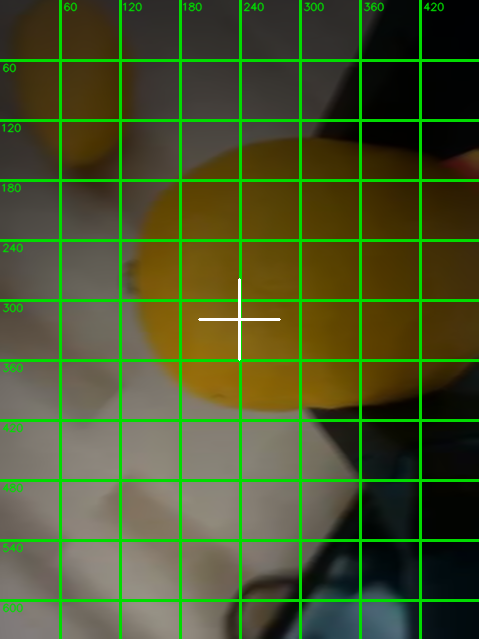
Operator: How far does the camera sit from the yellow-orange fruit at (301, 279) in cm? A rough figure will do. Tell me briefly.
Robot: About 7 cm.
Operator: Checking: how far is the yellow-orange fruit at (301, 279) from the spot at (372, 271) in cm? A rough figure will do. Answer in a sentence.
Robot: I get 1 cm.
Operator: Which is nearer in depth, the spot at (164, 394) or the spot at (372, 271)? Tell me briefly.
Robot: The spot at (372, 271), by the look of it.
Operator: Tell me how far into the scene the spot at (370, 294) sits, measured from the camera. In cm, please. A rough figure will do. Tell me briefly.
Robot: Looks like 7 cm.
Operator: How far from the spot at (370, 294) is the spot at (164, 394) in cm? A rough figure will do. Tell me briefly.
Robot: Somewhere around 17 cm.
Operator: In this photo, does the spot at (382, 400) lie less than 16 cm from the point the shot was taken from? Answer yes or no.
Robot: yes
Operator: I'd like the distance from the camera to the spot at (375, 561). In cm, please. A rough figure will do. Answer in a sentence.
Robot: It's roughly 21 cm from the lens.
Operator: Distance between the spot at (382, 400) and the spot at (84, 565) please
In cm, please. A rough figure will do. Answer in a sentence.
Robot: I'd say 19 cm.
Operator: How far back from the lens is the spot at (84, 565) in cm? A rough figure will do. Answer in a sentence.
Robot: Its depth is about 20 cm.
